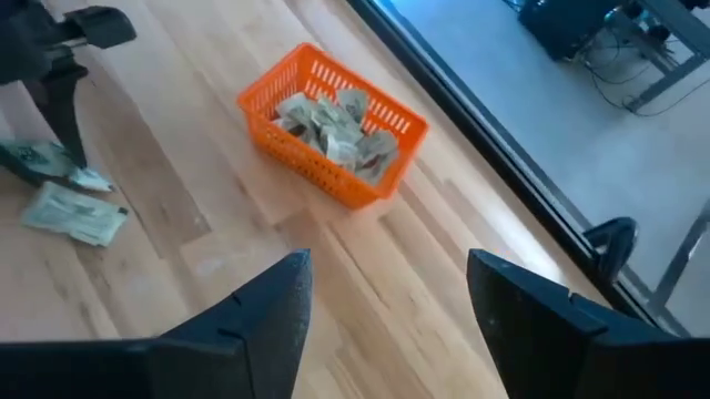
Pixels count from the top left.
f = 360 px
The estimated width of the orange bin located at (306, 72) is 150 mm.
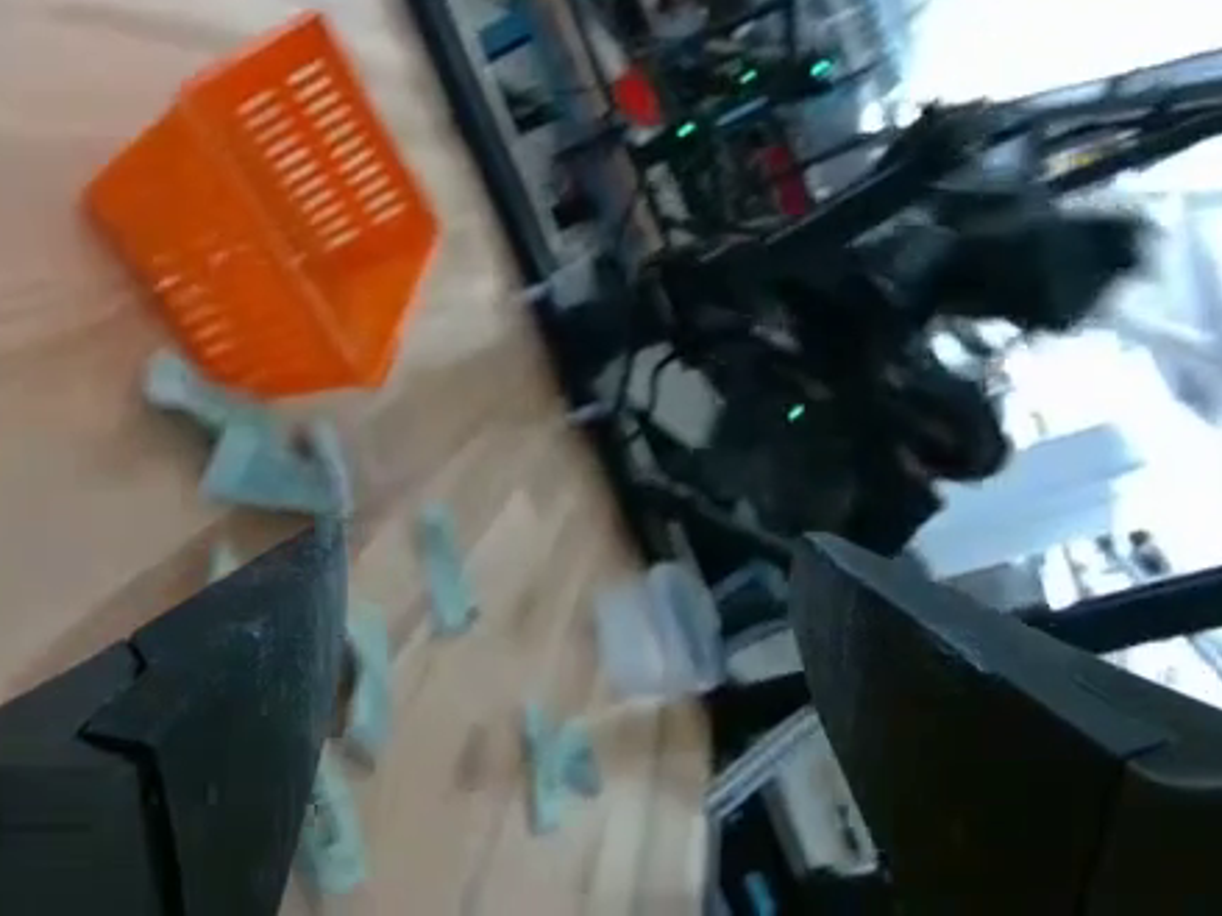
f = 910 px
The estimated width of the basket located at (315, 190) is 104 mm.
